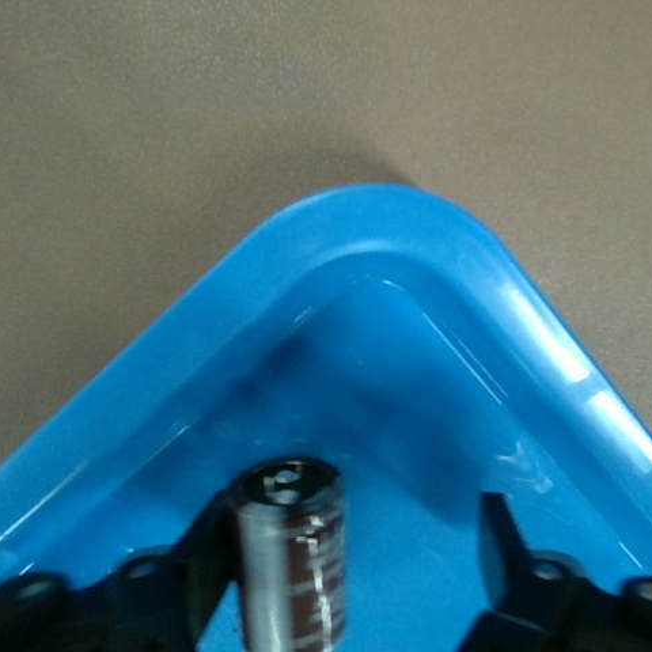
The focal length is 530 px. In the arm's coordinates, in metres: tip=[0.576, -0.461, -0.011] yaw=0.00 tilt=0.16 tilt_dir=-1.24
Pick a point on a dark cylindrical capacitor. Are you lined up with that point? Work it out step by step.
Dark cylindrical capacitor: at (291, 565)
Going straight down, the gripper lands at: (359, 530)
Error right in the picture ≈ -0.016 m
Error up in the picture ≈ 0.016 m (measured in the arm's xy plane; from this camera angle, the point appears below the landing spot)
Picture right, in the arm's axes = (cos(yaw), sin(yaw)) = (cos(0.00), sin(0.00)) = (1.000, 0.000)
Picture up, in the arm's axes = (-sin(yaw), cos(yaw)) = (0.000, 1.000)
Move = error right × picture right + error up × picture up = -0.016 × (1.000, 0.000) + 0.016 × (0.000, 1.000) = (-0.016, 0.016) m
New position = tip + move = (0.576, -0.461) + (-0.016, 0.016) = (0.560, -0.445) m
Length of the move = √((-0.016)² + 0.016²) = 0.023 m
Lined up (within 0.02 m)? 0.023 ≥ 0.02, so no
